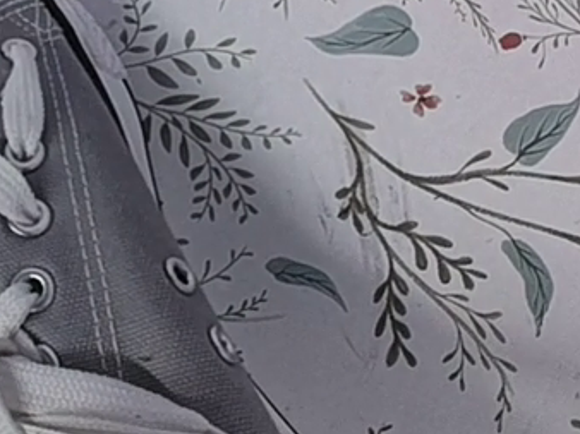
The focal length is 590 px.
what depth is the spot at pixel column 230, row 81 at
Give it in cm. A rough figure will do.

18 cm or so.

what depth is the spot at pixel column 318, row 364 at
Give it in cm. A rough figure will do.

16 cm or so.

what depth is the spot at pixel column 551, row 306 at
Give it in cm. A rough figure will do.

15 cm or so.

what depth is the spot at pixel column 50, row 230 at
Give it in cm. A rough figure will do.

11 cm or so.

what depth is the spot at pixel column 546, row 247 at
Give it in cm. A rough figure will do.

16 cm or so.

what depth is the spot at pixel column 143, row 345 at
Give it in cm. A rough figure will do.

11 cm or so.

